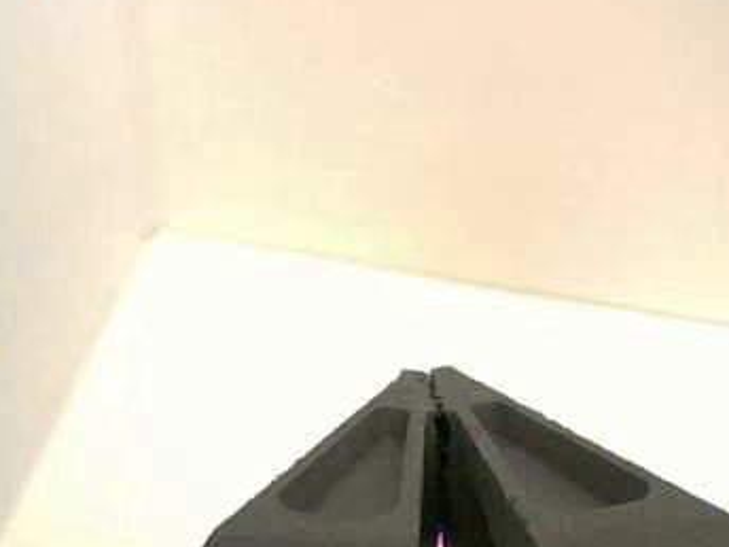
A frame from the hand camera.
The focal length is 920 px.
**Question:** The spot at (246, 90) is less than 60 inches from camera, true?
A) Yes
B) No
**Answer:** A)

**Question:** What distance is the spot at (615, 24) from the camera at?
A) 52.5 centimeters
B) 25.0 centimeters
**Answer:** A)

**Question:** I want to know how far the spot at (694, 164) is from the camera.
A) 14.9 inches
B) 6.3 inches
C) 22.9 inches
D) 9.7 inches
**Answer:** C)

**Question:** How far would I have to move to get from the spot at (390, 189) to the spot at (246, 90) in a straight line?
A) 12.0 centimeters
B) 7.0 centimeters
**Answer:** A)

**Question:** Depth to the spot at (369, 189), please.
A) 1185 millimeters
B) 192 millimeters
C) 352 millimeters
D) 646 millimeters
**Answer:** D)

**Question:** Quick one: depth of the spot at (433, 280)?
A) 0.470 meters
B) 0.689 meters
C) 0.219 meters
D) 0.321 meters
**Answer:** B)

